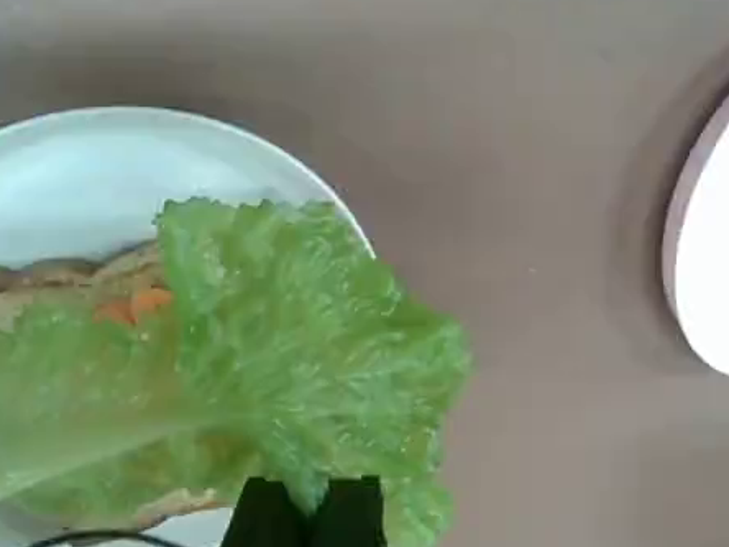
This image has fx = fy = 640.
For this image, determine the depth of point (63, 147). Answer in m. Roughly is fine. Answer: The depth is 0.20 m.
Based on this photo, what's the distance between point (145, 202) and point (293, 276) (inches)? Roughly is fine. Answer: I'd say 4 in.
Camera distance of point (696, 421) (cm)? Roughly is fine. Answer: I'd estimate 37 cm.
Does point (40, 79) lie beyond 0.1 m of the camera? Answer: Yes.
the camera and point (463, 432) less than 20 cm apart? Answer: No.
